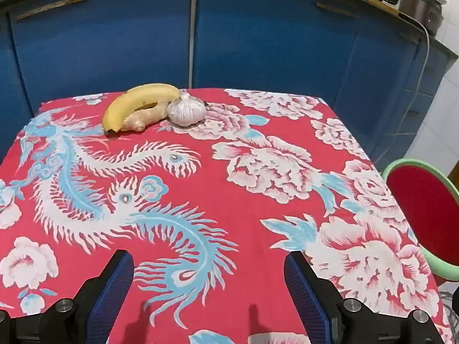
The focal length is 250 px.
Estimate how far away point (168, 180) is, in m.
0.279
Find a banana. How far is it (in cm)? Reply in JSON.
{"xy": [139, 101], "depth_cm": 36.1}
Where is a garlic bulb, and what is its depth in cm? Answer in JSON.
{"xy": [186, 111], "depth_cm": 33.4}
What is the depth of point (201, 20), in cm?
44.2
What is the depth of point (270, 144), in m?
0.338
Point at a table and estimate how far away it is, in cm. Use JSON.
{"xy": [201, 193], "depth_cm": 26.9}
